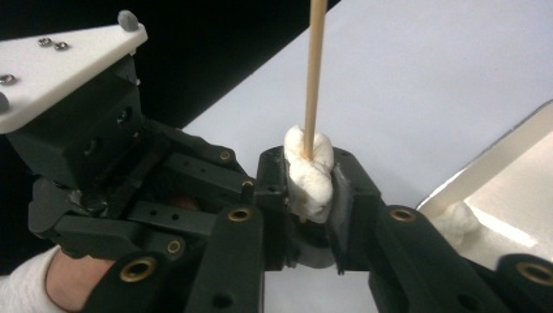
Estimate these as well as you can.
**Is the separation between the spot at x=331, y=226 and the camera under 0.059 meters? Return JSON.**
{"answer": false}

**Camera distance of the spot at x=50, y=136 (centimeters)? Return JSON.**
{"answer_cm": 9.2}

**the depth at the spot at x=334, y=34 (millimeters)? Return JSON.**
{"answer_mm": 373}

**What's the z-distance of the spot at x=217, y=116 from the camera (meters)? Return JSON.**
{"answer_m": 0.393}

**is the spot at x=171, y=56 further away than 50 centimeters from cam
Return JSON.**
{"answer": true}

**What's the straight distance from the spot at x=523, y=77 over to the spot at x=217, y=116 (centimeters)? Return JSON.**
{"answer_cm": 32.3}

